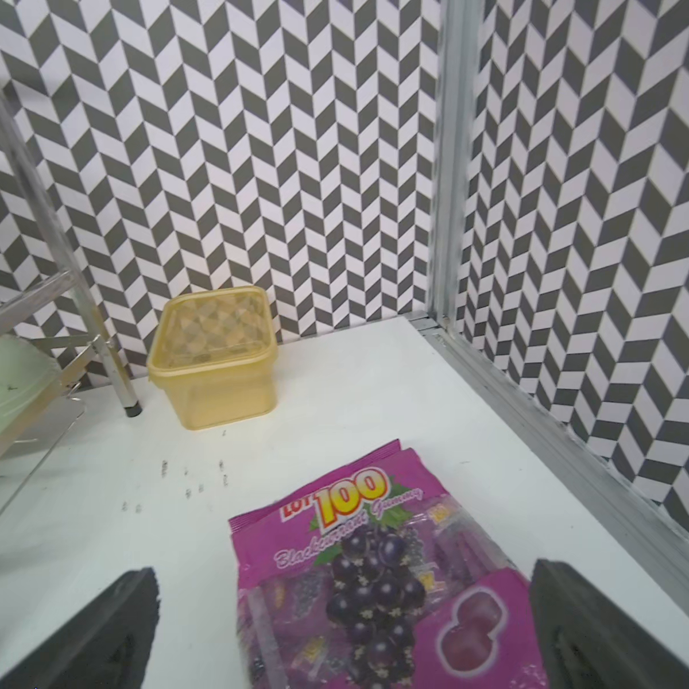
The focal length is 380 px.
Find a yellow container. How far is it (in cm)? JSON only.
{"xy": [221, 333], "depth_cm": 47.4}
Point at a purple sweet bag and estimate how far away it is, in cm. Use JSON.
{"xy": [382, 594], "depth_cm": 19.1}
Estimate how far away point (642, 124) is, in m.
0.279
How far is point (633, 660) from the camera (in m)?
0.062
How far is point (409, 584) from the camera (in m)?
0.192
